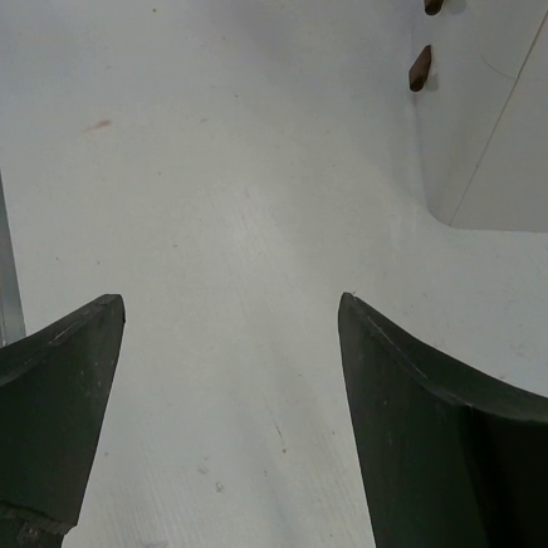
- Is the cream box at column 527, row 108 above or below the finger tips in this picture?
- above
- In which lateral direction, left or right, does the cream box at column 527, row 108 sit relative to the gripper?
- right
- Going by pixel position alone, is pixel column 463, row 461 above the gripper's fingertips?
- no
